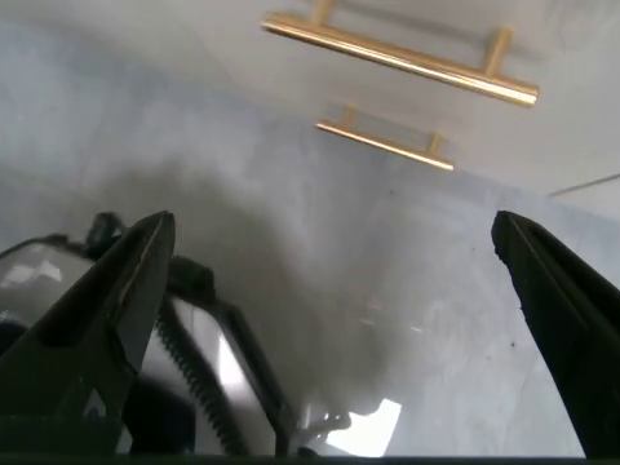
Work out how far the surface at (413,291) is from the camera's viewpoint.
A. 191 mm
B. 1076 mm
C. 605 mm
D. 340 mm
C
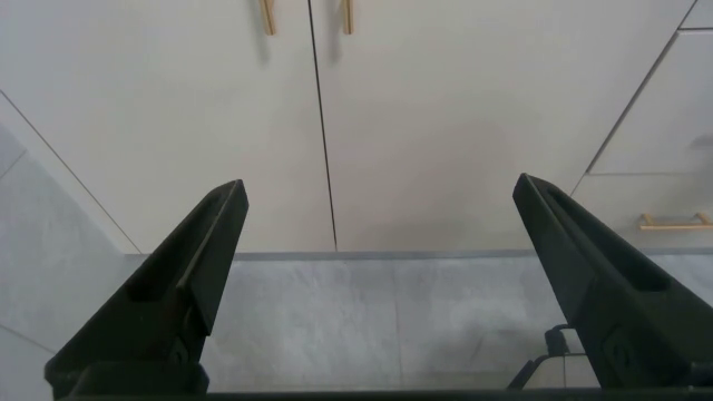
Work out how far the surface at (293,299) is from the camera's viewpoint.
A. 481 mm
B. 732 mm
B
